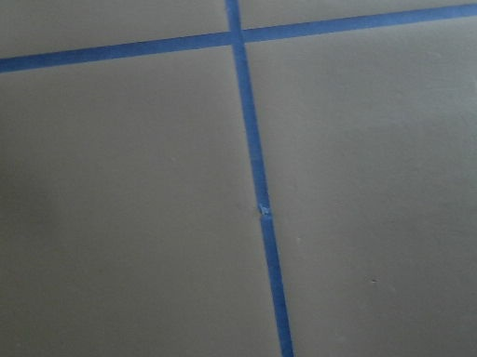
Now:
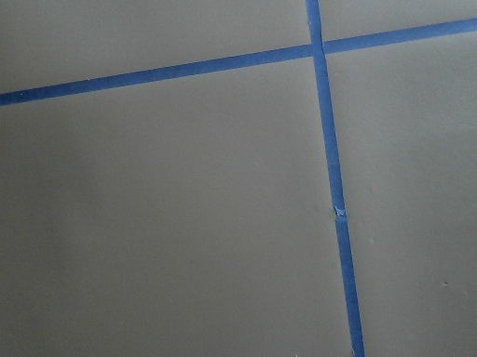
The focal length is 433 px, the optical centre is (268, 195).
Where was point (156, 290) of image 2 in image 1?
[57, 306]
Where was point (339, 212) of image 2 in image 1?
[264, 210]
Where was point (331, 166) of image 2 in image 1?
[253, 162]
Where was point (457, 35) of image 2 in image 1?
[377, 29]
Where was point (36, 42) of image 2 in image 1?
out of view
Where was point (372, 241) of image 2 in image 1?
[298, 240]
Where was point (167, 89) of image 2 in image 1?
[68, 76]
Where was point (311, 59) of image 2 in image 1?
[230, 47]
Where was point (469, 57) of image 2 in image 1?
[388, 51]
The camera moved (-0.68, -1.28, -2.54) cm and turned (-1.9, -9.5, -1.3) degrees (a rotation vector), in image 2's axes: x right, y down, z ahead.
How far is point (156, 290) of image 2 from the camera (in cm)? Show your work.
Match in image 1: (57, 306)
Lens distortion: small
Without the rotation = (57, 306) rotated by (1.9, 9.5, 1.3) degrees = (139, 281)
Parallax in x = 139 - 156 = -17 px
Pixels from centre = 139 - 268 = -129 px
Depth = (focal length × move right - pixels from centre × move ahead) / parallax = (433 × (-0.68) - (-129) × (-2.54)) / (-17) = (-294.44 - 327.66) / (-17) = -622.1 / (-17) = 36.6 cm
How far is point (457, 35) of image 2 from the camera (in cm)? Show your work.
Match in image 1: (377, 29)
Lens distortion: small
Without the rotation = (377, 29) rotated by (1.9, 9.5, 1.3) degrees = (464, 5)
Parallax in y = 5 - 35 = -30 px
Pixels from centre = 5 - 195 = -190 px
Depth = (focal length × move down - pixels from centre × move ahead) / parallax = (433 × (-1.28) - (-190) × (-2.54)) / (-30) = (-554.24 - 482.6) / (-30) = -1036.84 / (-30) = 34.6 cm
